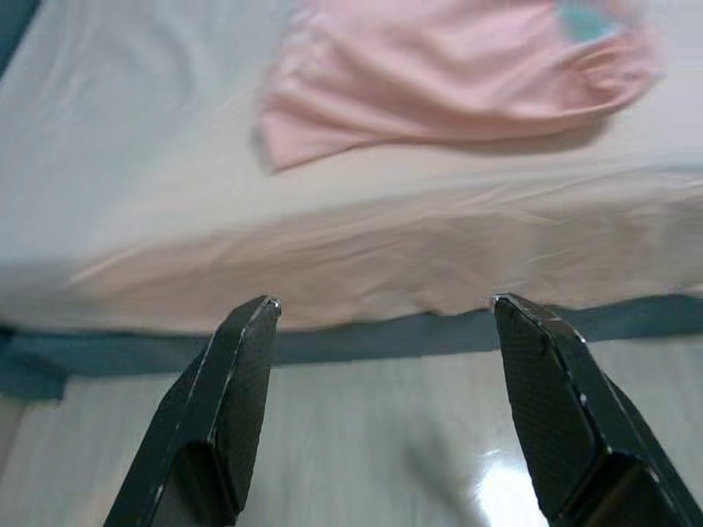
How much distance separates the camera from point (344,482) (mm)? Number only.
687
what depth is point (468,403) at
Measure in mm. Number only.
720
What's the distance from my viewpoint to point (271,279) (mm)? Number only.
510
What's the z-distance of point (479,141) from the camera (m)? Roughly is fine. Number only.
0.45
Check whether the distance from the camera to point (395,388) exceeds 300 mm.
yes
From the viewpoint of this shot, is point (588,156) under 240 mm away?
no
